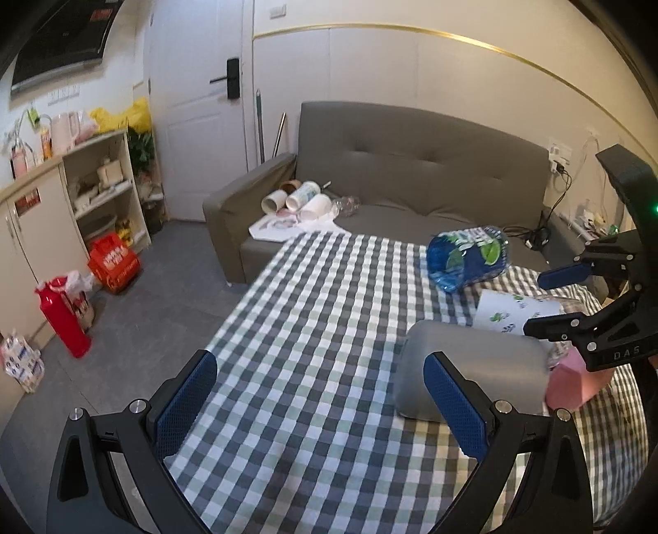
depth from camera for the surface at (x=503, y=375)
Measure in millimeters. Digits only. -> 107
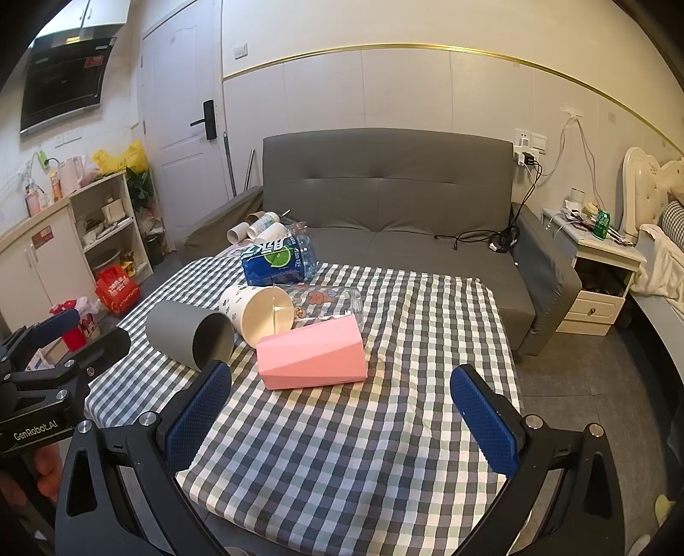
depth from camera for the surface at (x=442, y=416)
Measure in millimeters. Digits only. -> 206
